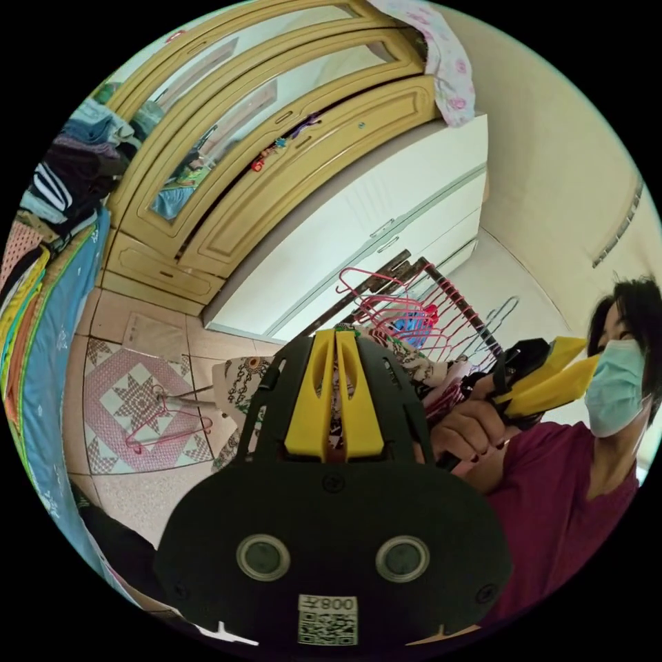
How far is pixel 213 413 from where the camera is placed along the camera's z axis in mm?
1178

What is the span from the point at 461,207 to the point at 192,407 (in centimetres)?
317.2

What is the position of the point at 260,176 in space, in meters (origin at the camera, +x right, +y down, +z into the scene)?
(-0.409, -0.904, 0.816)

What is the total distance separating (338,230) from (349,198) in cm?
26.9

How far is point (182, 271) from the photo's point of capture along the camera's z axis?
108.8 centimetres

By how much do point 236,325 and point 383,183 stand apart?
1.773 meters

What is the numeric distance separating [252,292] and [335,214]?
0.886 meters

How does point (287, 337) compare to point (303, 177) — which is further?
point (287, 337)

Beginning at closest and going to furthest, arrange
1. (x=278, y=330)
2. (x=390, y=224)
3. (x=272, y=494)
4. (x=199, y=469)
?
(x=272, y=494), (x=199, y=469), (x=390, y=224), (x=278, y=330)

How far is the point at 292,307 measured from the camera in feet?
6.389

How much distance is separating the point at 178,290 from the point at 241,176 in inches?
38.58

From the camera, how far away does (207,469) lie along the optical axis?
0.885 m

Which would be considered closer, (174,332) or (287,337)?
(174,332)

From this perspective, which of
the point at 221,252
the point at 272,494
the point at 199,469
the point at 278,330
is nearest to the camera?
the point at 272,494

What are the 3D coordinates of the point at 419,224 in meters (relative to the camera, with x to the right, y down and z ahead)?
(0.863, -1.133, 1.638)

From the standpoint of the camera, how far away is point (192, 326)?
4.761 feet

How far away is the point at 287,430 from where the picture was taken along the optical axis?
2.60 inches

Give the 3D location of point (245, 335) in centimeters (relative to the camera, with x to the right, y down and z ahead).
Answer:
(-95.6, -2.6, 197.7)

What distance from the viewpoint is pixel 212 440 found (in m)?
1.043

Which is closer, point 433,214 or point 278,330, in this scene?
point 433,214

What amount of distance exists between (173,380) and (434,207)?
265.4 centimetres

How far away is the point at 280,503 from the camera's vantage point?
0.041 meters

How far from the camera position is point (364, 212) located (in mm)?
1324
